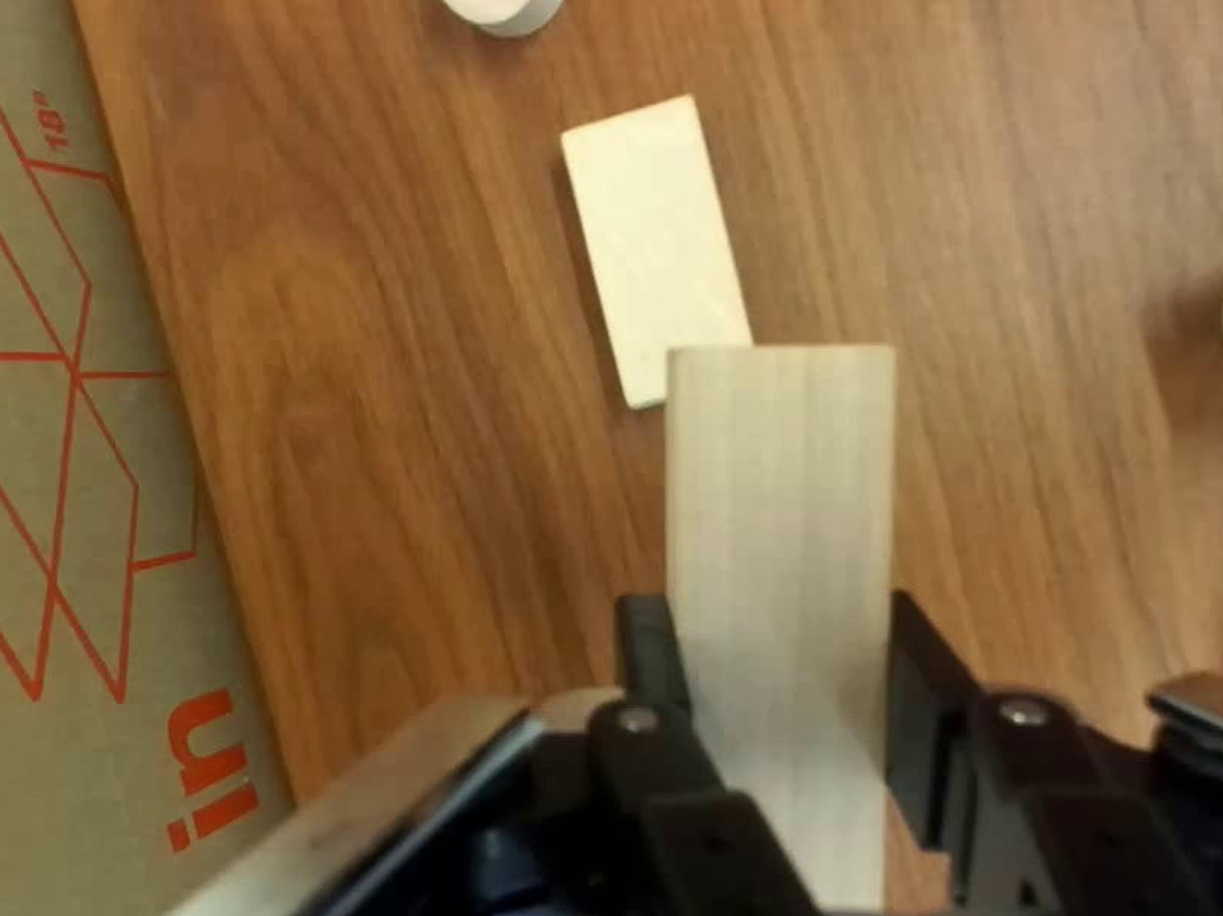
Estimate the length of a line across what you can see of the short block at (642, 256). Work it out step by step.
Actual size ≈ 3.0 cm
Edges: (591, 270), (729, 235)
Size in pixels = √((729 − 591)² + (270 − 235)²) = 142 px
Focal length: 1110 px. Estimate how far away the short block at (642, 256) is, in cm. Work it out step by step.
Distance from the camera = focal length × actual size ÷ size in pixels = 1110 × 3.0 ÷ 142 = 23.5 cm
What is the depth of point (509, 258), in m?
0.258
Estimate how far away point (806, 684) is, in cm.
15.4
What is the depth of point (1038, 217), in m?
0.240
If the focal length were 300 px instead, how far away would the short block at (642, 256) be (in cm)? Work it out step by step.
Distance from the camera = focal length × actual size ÷ size in pixels = 300 × 3.0 ÷ 142 = 6.3 cm
